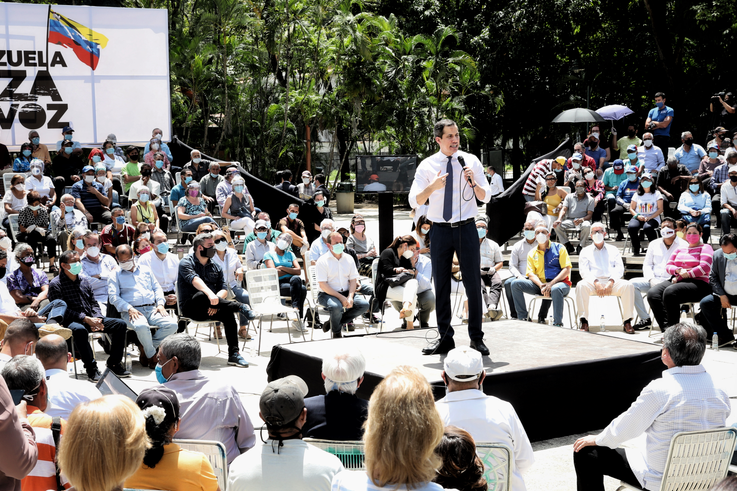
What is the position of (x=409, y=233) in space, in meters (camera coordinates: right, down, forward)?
(0.62, -0.19, 12.78)

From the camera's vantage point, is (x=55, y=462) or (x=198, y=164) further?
(x=198, y=164)

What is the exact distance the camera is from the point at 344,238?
473 inches

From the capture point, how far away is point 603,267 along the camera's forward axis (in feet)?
33.4

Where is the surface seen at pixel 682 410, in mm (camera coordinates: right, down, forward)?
(1562, 821, 4205)

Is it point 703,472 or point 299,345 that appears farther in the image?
point 299,345

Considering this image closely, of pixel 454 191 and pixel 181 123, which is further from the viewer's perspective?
pixel 181 123

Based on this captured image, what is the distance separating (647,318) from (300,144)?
1780 cm

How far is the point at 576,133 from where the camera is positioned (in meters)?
28.1

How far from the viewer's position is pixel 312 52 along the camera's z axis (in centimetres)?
2517

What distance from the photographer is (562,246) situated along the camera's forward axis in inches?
405

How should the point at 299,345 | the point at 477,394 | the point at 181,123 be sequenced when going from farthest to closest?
the point at 181,123 > the point at 299,345 > the point at 477,394

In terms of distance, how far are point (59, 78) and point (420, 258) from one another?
10.9 meters

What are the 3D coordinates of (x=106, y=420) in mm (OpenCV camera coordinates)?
(-731, 487, 2374)

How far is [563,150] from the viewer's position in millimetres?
18892

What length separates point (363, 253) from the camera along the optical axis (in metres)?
12.1

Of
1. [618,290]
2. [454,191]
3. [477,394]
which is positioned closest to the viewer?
[477,394]

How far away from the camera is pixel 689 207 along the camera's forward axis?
1401 centimetres

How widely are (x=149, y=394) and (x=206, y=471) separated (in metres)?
0.39

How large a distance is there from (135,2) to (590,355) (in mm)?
22558

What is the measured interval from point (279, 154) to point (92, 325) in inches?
703

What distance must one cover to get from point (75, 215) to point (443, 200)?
903 cm

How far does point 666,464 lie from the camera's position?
4.04 meters
